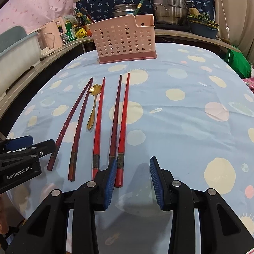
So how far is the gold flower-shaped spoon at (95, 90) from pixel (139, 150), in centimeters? 16.3
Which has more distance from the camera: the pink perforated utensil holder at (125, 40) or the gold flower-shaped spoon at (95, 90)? pink perforated utensil holder
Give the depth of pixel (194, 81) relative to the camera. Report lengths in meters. 0.216
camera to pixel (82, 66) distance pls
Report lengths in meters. 0.379
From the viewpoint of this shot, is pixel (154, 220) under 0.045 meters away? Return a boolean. False
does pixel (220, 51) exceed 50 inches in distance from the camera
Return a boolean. False
